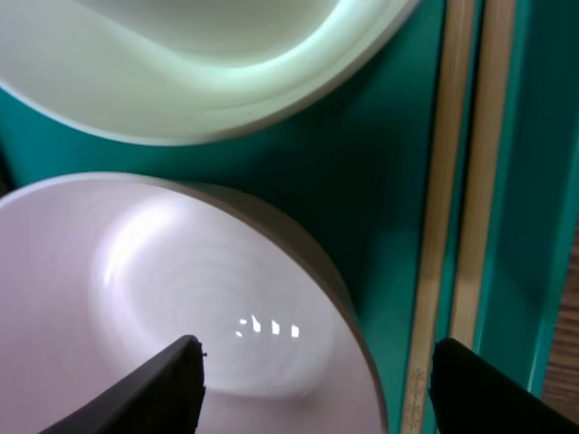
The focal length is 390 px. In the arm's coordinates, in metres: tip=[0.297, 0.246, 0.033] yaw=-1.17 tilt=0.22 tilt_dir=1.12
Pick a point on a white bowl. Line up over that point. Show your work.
White bowl: pixel (109, 263)
Spot straight below the gripper: (331, 295)
Offset right in the image: about -0.075 m
Offset up in the image: about 0.008 m
Image right, in the arm's axes = (cos(yaw), sin(yaw)) = (cos(-1.17), sin(-1.17)) = (0.390, -0.921)
Image up, in the arm's axes = (-sin(yaw), cos(yaw)) = (0.921, 0.390)
Move = offset right * image right + offset up * image up = -0.075 * (0.390, -0.921) + 0.008 * (0.921, 0.390) = (-0.022, 0.072) m
Target = tip + move = (0.297, 0.246) + (-0.022, 0.072) = (0.275, 0.318) m
Length of the move = sqrt((-0.022)^2 + 0.072^2) = 0.075 m
Lined up to begin with (within 0.02 m)? 0.075 >= 0.02, so no
